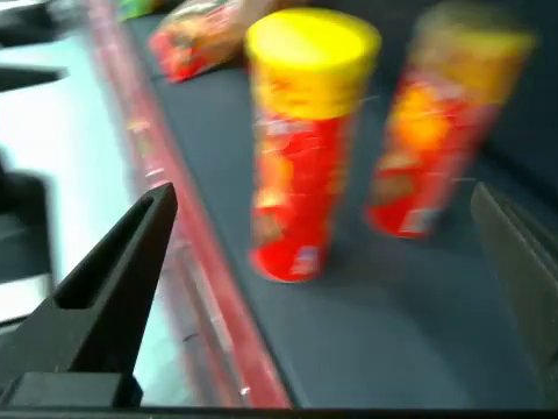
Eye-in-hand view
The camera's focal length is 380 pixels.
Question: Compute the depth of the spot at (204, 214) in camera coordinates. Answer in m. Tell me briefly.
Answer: 0.397m or so.

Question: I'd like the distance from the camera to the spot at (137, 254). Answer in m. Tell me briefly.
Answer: Around 0.098m.

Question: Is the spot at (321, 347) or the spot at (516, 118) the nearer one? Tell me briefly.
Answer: Should be the spot at (321, 347).

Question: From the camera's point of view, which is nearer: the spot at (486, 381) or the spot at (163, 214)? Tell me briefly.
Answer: The spot at (163, 214) is in front.

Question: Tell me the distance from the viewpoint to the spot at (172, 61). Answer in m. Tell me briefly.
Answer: Depth: 0.610m.

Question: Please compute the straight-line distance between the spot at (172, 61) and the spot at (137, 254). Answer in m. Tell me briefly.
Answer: 0.584m

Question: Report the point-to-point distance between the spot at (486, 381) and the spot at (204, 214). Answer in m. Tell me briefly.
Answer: My estimate is 0.296m.

